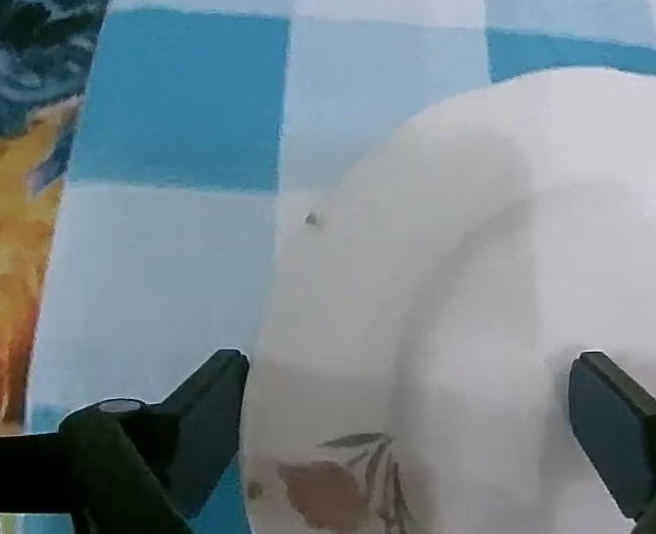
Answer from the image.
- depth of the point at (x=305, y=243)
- 6.0 inches
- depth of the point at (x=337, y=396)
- 5.5 inches
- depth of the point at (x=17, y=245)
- 16.6 inches
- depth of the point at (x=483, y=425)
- 5.5 inches
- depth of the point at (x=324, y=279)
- 5.9 inches
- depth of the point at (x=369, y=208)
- 6.1 inches
